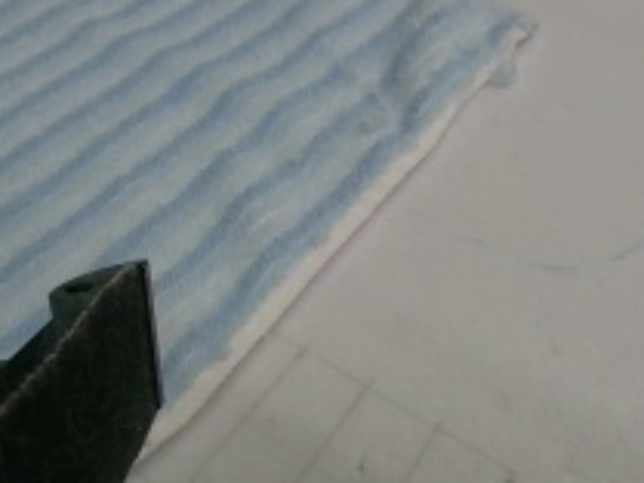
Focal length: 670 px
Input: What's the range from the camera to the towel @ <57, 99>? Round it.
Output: ~9 inches
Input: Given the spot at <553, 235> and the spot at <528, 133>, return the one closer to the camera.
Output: The spot at <553, 235>
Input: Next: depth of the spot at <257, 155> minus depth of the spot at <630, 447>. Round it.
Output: ~3 inches
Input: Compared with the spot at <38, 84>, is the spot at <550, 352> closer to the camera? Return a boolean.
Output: True
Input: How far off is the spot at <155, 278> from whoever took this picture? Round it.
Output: ~7 inches
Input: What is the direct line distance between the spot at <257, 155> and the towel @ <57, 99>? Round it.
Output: ~3 inches
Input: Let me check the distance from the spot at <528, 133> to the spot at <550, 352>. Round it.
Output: ~4 inches
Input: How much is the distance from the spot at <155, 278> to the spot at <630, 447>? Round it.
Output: ~5 inches
